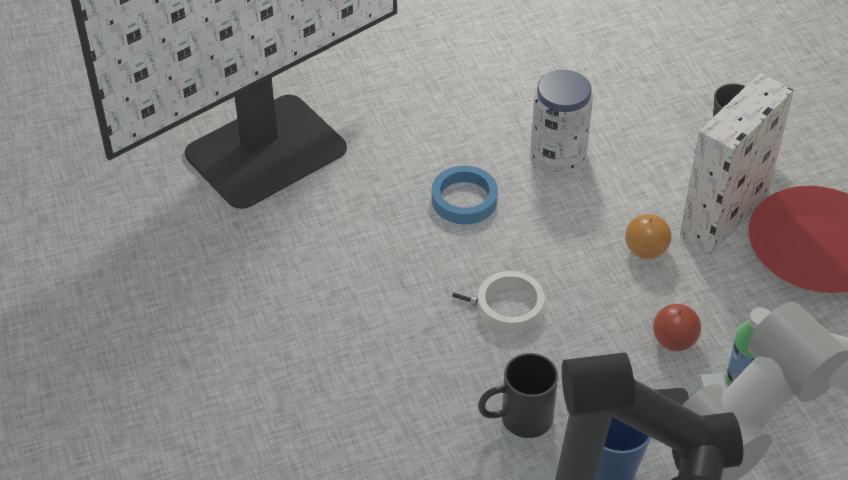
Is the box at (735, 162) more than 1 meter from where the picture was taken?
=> Yes
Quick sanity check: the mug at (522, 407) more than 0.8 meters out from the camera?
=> Yes
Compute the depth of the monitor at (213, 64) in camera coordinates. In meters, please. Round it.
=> Roughly 2.2 meters
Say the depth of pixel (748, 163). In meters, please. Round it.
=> Roughly 2.2 meters
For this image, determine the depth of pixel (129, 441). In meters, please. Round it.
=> Roughly 2.1 meters
